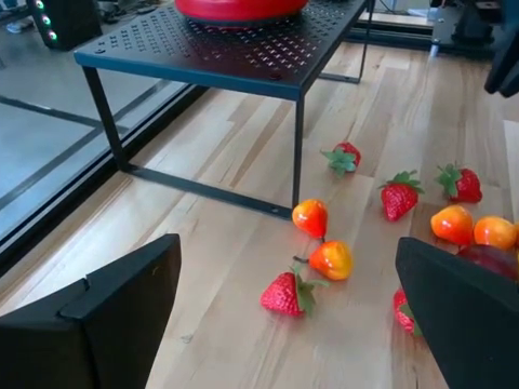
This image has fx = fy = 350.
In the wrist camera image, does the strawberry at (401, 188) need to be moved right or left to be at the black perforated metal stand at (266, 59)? Left.
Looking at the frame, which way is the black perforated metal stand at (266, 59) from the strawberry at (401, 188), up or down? Up.
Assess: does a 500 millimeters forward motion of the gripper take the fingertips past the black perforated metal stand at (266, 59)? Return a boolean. True
